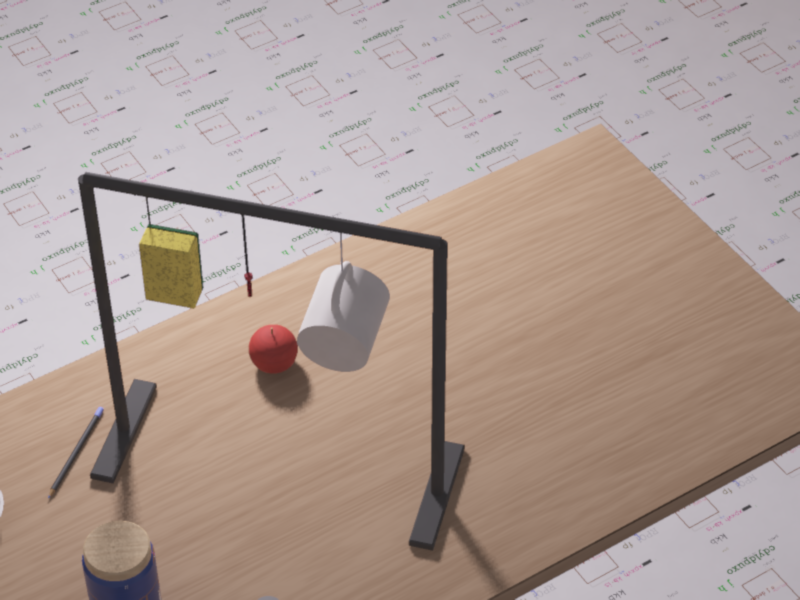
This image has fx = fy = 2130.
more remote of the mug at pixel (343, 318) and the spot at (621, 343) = spot at (621, 343)
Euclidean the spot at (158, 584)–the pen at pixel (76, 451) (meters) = 0.29
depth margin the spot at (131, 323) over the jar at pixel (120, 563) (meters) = 1.40
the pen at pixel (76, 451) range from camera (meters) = 2.61
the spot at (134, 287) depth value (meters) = 3.79
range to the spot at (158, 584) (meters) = 2.39
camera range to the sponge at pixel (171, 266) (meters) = 2.34
